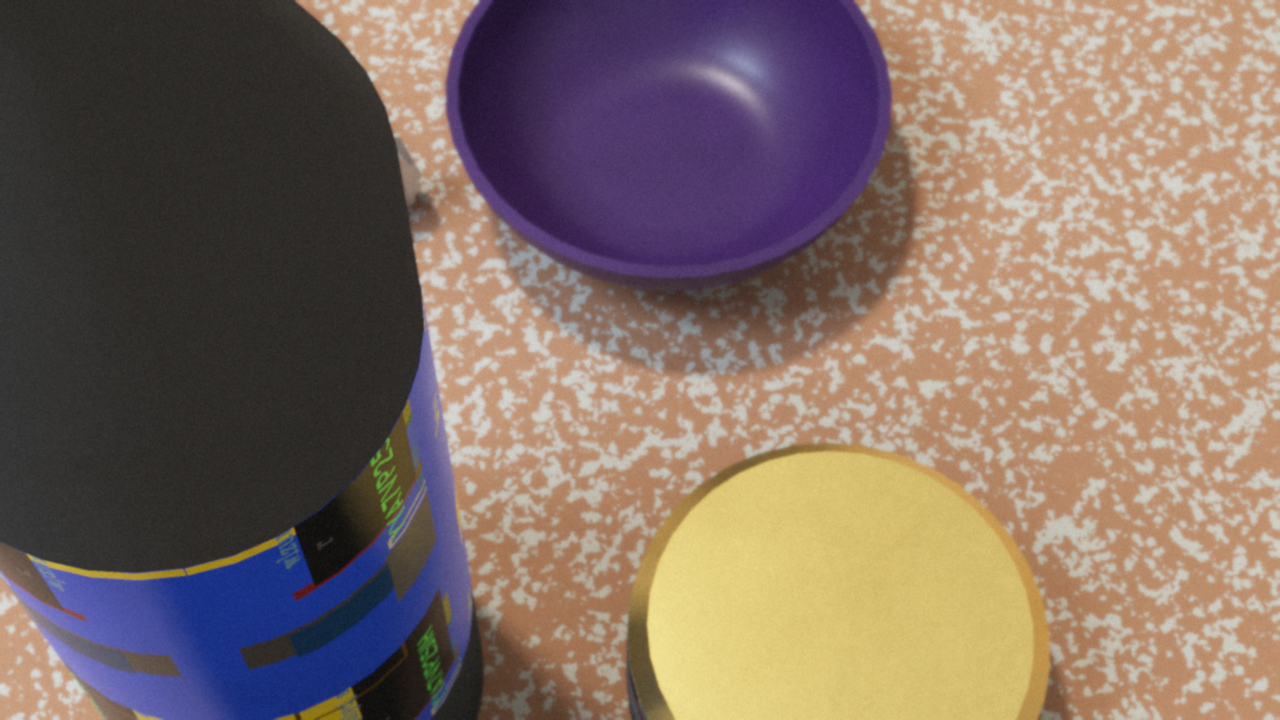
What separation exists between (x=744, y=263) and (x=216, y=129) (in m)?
0.221

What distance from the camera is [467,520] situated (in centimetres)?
42.6

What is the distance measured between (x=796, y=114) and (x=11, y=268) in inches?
11.36

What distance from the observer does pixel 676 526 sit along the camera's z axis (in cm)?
38.9

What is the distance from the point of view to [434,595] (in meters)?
0.327

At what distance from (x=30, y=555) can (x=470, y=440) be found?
0.599ft

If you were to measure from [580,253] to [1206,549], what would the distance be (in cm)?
15.5

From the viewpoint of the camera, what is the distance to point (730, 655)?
37.5 centimetres

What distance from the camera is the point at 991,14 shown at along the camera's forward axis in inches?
19.65

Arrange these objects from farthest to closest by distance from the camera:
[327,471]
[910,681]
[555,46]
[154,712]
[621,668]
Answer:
[555,46] > [621,668] > [910,681] > [154,712] > [327,471]

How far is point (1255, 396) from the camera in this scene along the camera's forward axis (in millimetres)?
444

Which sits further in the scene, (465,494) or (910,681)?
(465,494)

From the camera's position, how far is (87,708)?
0.404m

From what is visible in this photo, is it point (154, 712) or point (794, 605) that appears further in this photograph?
point (794, 605)

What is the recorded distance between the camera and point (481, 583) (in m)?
0.419

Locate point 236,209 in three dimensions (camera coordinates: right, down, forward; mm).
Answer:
(-46, -17, 218)

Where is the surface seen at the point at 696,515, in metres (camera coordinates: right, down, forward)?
(0.012, 0.032, 0.389)

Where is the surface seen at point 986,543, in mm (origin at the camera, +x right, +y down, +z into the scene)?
(71, 37, 387)

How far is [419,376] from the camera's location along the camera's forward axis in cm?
27.6

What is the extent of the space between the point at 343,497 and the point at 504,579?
0.514ft

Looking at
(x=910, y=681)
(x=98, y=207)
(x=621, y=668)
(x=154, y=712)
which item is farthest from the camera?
(x=621, y=668)
